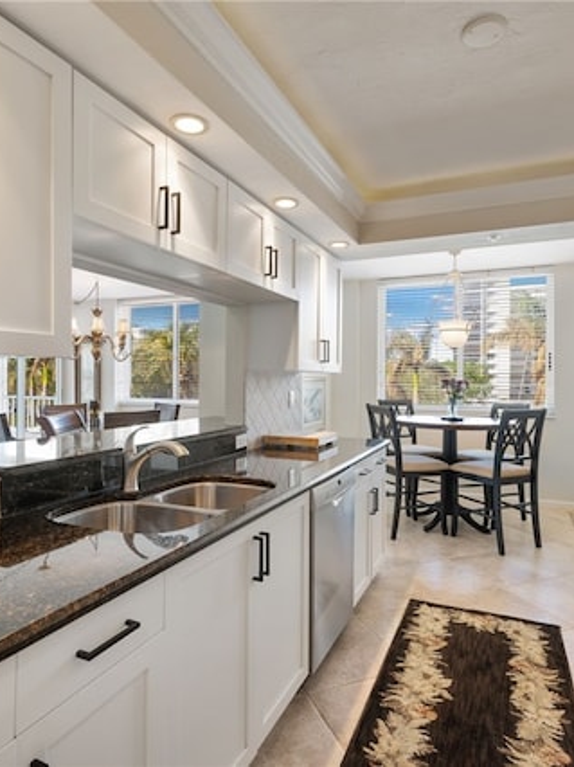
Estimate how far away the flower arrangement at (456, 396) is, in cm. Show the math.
Edge pixels: (459, 378), (450, 418)
Actual size ≈ 37.7 cm
Size in the image = √((459 - 450)² + (418 - 378)²) = 41 px
Focal length ≈ 520 px
Distance = focal length × actual size / size in the image = 520 × 37.7 / 41 = 478.1 cm
